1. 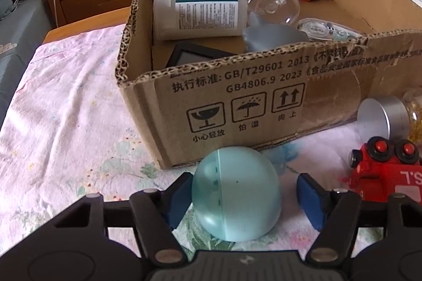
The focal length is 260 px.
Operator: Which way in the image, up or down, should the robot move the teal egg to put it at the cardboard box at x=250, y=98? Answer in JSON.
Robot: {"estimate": "up"}
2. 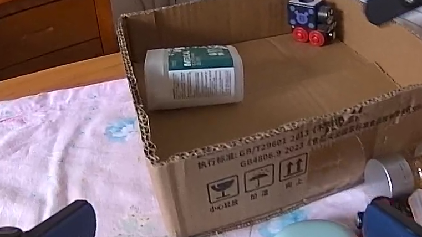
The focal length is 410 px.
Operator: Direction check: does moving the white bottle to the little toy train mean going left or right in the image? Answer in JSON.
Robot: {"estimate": "right"}
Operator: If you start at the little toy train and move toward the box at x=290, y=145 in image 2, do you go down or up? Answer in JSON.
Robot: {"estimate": "down"}
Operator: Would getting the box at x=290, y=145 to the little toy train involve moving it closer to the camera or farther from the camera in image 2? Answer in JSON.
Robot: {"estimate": "farther"}
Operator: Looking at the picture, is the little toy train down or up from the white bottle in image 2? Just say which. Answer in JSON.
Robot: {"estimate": "up"}
